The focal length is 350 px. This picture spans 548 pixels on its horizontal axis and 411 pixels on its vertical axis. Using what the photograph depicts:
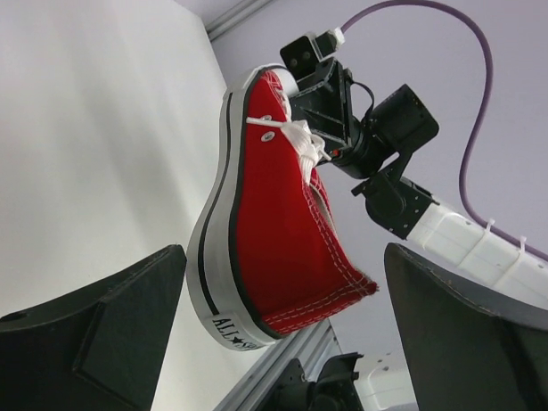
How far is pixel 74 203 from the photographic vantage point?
1.216 feet

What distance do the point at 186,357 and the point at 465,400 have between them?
0.404 meters

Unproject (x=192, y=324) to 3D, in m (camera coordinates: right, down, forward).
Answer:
(-0.106, 0.155, 0.456)

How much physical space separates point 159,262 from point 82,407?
5.2 cm

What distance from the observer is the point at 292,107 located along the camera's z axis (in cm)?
29.5

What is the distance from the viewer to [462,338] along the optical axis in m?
0.083

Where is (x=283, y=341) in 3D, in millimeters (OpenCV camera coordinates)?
(18, 252, 639)

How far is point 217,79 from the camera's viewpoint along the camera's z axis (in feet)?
2.547

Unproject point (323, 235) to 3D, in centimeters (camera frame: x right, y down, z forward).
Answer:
(2.0, 1.2, 14.2)

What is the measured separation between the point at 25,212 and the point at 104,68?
251mm

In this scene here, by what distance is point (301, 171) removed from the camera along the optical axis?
0.174 metres

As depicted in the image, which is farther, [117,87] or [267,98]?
[117,87]

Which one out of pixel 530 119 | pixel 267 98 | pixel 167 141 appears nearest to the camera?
pixel 267 98

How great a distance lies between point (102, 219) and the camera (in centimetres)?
39.4

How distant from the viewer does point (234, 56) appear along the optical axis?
0.857 m

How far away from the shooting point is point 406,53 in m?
0.707

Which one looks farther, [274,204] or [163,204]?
[163,204]

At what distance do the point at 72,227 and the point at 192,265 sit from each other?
26.7 centimetres

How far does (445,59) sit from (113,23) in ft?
1.980

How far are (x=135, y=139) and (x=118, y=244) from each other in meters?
0.162

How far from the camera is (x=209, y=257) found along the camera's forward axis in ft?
0.497

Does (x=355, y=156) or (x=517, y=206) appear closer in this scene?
(x=355, y=156)

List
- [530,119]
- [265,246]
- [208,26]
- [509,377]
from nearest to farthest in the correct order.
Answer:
[509,377] → [265,246] → [530,119] → [208,26]
